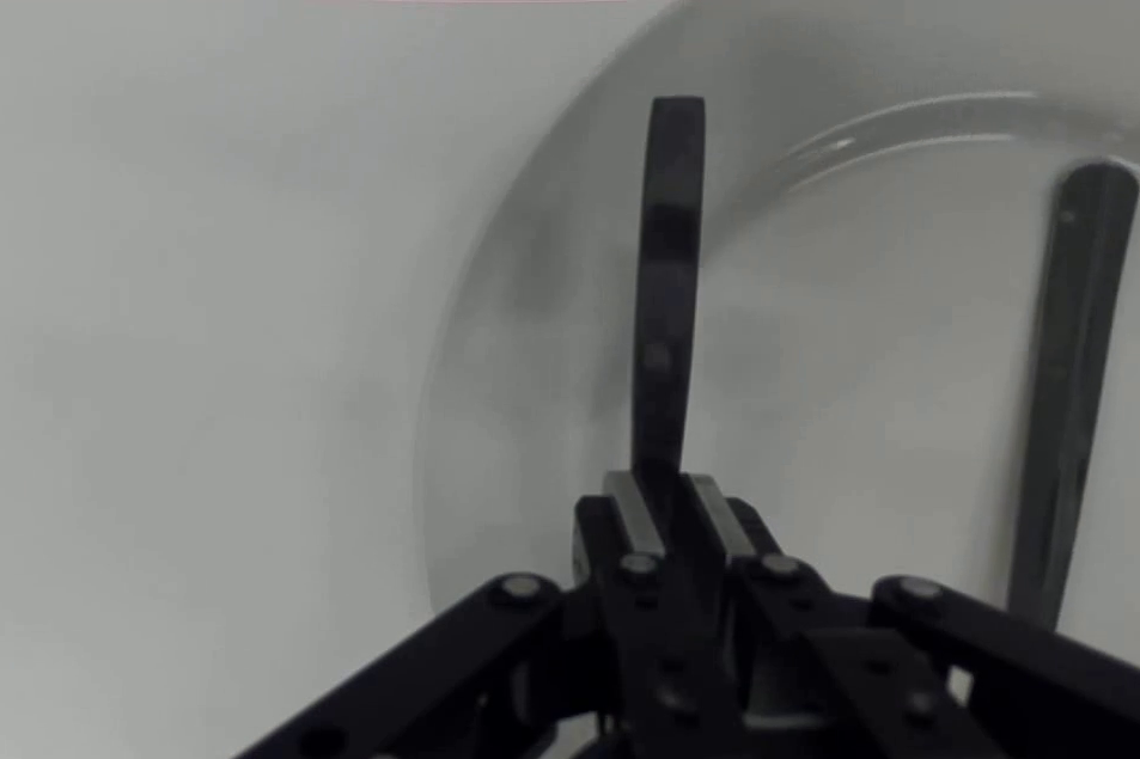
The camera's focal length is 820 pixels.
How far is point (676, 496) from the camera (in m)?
0.163
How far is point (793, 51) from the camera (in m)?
0.192
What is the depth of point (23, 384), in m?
0.224
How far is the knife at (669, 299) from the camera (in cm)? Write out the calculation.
Physical span: about 1.2 cm
Edge pixels: (636, 297), (695, 301)
Span in pixels = sqrt((695 - 636)^2 + (301 - 297)^2) = 59 px
Distance = focal length * physical span / span in pixels = 820 * 1.2 / 59 = 16.7 cm
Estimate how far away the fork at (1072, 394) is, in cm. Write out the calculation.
Physical span: about 1.6 cm
Edge pixels: (1029, 387), (1100, 400)
Span in pixels = sqrt((1100 - 1029)^2 + (400 - 387)^2) = 72 px
Distance = focal length * physical span / span in pixels = 820 * 1.6 / 72 = 18.2 cm
